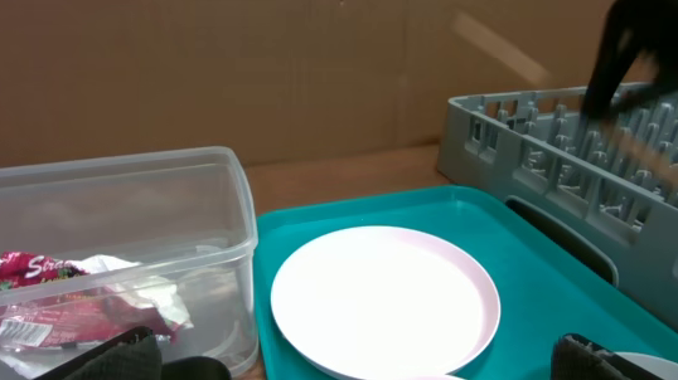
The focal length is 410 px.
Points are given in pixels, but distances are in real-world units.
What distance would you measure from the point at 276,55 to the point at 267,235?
258mm

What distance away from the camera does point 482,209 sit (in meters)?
0.493

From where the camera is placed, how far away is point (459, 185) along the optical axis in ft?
1.841

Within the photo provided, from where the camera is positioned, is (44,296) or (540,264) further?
(540,264)

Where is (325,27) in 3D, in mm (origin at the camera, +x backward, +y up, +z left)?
(-564, 221, 17)

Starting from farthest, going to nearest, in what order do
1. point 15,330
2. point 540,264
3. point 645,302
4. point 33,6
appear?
1. point 33,6
2. point 540,264
3. point 645,302
4. point 15,330

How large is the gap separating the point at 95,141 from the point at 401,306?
0.449 metres

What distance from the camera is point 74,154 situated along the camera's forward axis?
0.543 m

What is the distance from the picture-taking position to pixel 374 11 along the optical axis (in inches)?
22.66

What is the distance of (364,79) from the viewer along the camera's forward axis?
2.011 feet

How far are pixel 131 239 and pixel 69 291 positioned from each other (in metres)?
0.197

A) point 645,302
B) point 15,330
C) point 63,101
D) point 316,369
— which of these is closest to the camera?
point 15,330

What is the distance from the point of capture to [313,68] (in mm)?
583

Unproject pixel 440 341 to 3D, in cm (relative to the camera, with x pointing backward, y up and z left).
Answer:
(-30.8, -11.7, -7.9)

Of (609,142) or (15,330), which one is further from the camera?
(609,142)

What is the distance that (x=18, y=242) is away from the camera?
0.374 m

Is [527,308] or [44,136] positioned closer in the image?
[527,308]

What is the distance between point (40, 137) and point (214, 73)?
0.226 m

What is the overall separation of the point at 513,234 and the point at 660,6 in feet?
0.902

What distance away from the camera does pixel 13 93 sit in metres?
0.495

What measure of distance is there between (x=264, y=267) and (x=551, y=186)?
309 millimetres

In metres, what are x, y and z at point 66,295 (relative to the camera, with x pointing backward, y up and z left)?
(-0.221, -0.056, 0.145)

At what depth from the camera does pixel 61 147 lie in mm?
535
